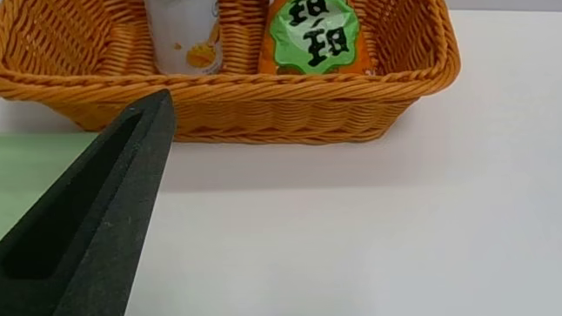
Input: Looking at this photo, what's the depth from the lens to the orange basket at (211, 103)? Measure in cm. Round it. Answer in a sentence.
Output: The orange basket at (211, 103) sits 34 cm from the camera.
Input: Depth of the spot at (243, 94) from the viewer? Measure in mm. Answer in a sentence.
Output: In this image, the depth of the spot at (243, 94) is roughly 331 mm.
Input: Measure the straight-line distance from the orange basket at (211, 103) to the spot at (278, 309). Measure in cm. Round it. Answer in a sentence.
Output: The estimated distance from the spot at (278, 309) to the orange basket at (211, 103) is 13 cm.
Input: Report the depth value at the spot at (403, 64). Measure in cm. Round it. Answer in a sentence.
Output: The spot at (403, 64) lies at roughly 41 cm from the camera.
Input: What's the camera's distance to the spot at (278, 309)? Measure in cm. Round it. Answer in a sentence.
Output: The spot at (278, 309) appears at a camera distance of 33 cm.
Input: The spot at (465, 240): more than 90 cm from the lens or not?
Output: No.
